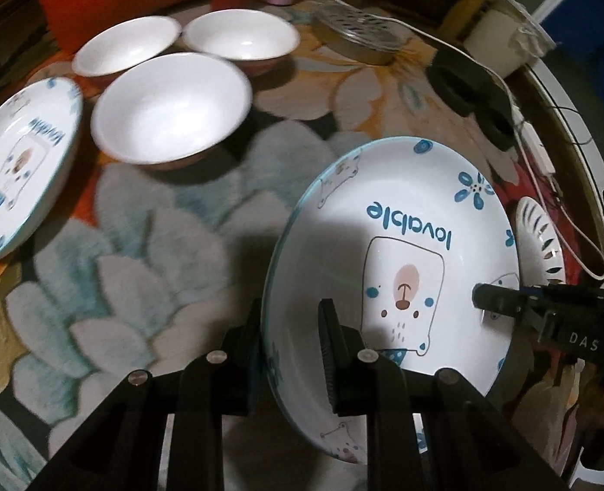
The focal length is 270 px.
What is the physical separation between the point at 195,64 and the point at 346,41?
0.211 m

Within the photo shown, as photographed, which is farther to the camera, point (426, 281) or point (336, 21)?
point (336, 21)

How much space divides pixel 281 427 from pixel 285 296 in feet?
0.373

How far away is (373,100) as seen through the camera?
0.274 metres

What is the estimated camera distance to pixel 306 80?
0.254 meters

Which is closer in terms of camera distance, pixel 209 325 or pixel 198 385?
pixel 198 385

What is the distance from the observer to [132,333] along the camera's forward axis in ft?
0.485

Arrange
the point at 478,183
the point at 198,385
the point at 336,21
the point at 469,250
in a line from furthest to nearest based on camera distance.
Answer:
the point at 336,21 > the point at 469,250 > the point at 478,183 > the point at 198,385

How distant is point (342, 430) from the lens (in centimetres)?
11.4

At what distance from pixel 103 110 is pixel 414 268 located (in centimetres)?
23.8

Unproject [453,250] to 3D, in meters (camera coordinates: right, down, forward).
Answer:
(0.105, 0.004, 0.166)

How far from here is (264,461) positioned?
0.145 metres

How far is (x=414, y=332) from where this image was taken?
15.1cm

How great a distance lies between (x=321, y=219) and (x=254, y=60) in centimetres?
15.7

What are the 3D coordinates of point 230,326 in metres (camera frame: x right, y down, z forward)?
(-0.048, 0.054, 0.169)

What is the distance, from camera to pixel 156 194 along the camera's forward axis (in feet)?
0.584

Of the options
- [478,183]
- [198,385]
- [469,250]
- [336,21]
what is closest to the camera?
[198,385]

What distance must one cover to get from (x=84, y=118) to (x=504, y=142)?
0.578m

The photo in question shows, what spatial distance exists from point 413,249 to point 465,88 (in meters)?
0.363

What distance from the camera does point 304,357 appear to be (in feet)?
0.396

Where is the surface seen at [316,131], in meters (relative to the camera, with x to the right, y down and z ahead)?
(0.013, -0.107, 0.234)

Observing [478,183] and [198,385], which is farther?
[478,183]

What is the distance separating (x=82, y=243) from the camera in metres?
0.150
